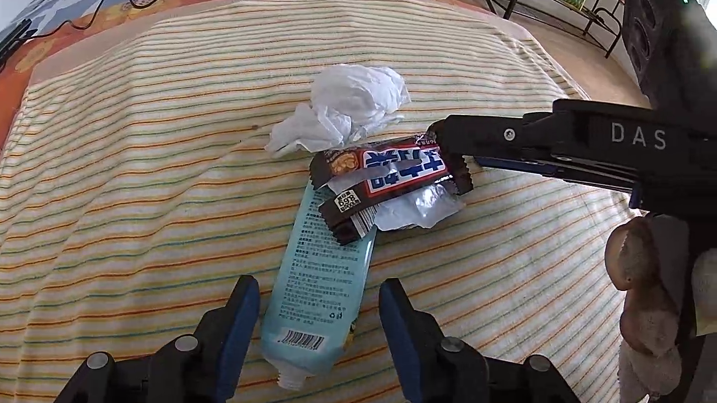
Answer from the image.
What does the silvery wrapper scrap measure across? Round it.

Around 2cm, I'd say.

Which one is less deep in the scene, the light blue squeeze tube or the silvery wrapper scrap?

That's the light blue squeeze tube.

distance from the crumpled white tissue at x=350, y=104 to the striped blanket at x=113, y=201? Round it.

Approximately 13cm.

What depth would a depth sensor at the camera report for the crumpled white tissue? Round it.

15cm.

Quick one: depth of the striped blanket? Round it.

I'd say 13cm.

